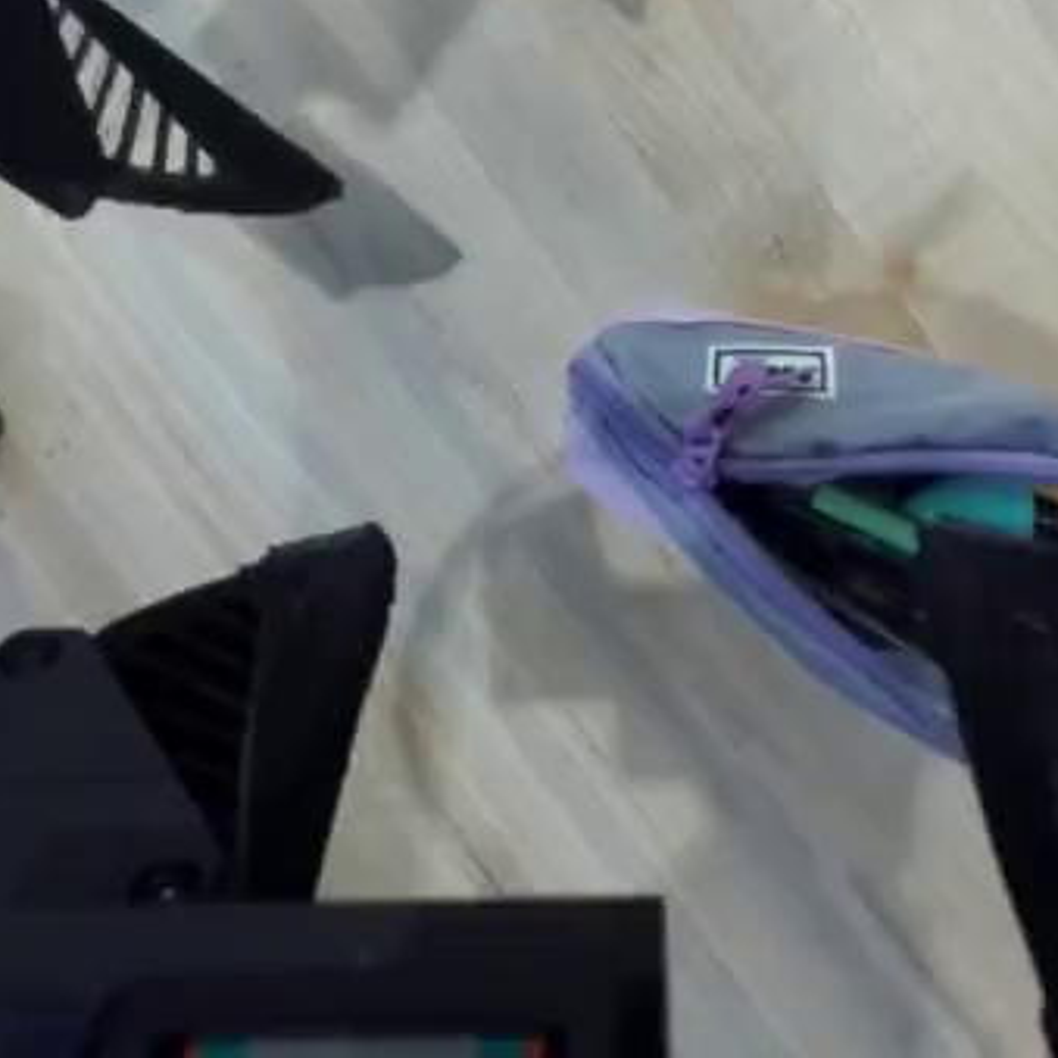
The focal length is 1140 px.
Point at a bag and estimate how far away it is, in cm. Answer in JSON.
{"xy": [791, 444], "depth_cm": 31.2}
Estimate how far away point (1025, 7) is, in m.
0.39
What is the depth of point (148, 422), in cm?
41.6
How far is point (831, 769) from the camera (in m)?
0.41
